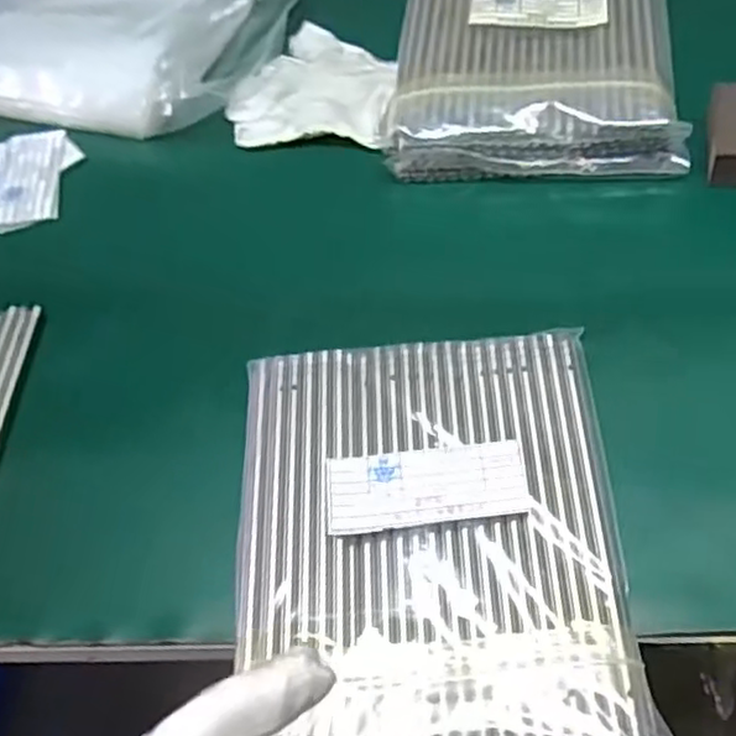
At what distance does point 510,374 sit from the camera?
42.3 cm

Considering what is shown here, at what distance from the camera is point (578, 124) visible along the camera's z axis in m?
0.498

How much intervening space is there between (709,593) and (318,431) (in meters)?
0.213

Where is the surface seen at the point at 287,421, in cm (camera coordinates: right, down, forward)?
(-4.2, 3.0, 42.4)

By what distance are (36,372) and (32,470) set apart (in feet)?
0.235

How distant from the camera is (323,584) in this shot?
1.192 feet

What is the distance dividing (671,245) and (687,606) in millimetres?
254

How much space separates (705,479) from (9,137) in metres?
0.545

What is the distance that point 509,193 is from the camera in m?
0.531

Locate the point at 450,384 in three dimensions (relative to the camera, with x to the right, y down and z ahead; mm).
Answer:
(46, 10, 426)

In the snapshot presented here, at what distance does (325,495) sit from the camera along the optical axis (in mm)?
391

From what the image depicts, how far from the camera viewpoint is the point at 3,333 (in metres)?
0.512

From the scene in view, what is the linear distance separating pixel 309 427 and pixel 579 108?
0.867 ft

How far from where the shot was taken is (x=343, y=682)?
0.330m

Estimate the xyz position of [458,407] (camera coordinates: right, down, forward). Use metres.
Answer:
(0.049, 0.022, 0.416)

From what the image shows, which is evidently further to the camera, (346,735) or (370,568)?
(370,568)

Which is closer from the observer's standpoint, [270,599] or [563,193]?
[270,599]

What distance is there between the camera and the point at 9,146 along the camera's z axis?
24.54 inches

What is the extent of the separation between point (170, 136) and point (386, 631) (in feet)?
1.363

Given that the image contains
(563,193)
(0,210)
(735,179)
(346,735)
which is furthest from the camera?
(0,210)

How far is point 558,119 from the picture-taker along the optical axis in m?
0.500

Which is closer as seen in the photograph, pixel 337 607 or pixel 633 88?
pixel 337 607

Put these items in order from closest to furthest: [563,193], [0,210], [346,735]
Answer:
1. [346,735]
2. [563,193]
3. [0,210]
